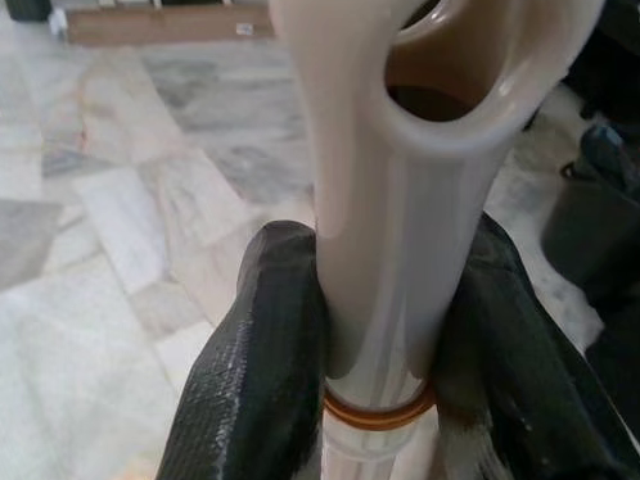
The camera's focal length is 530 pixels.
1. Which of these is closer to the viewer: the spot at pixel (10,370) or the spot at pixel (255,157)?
spot at pixel (10,370)
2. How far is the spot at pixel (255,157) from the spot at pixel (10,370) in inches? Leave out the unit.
26.5
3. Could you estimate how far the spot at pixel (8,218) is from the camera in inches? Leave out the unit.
42.2
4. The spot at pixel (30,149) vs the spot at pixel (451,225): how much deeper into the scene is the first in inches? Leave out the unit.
45.1
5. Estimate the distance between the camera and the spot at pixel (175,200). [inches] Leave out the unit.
45.4
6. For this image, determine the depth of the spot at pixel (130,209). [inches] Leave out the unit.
44.2
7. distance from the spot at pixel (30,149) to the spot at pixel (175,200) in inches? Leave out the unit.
14.7
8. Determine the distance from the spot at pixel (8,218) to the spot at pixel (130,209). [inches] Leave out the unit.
9.2
